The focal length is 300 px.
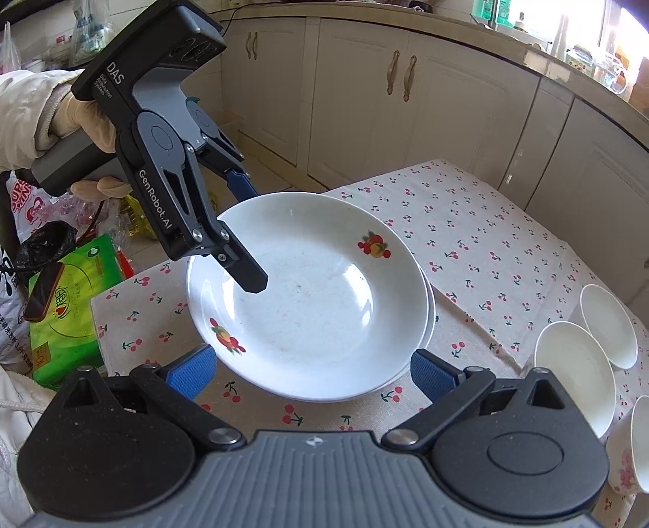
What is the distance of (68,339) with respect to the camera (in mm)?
431

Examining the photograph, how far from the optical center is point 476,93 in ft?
1.80

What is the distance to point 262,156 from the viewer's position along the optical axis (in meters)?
1.46

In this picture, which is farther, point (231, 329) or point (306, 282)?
point (306, 282)

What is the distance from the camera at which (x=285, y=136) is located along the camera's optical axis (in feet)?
4.09

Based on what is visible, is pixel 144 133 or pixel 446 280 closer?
pixel 144 133

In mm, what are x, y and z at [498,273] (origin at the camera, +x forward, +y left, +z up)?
(310, -216, 6)

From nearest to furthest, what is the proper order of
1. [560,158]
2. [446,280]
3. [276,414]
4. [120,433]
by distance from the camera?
1. [120,433]
2. [276,414]
3. [446,280]
4. [560,158]

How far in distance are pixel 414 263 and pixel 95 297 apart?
0.30 meters

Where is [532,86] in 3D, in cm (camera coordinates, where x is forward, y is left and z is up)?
(42.5, -47.4, 41.7)

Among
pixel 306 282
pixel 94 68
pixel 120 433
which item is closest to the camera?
pixel 120 433

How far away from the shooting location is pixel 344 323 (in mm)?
214

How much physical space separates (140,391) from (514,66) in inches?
30.96

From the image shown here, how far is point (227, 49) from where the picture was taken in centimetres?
123.9

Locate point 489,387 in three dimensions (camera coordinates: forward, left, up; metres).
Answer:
(0.076, -0.053, -0.033)

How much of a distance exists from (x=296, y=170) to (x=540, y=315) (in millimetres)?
1201

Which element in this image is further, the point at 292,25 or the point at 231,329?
the point at 292,25

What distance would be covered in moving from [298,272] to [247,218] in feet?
0.21

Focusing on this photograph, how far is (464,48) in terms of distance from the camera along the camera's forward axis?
1.631 feet

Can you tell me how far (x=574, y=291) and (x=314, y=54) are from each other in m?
1.05

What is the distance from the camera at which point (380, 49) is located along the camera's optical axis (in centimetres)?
67.4

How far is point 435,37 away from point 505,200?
0.48 metres

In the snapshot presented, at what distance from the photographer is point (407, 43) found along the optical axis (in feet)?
1.98
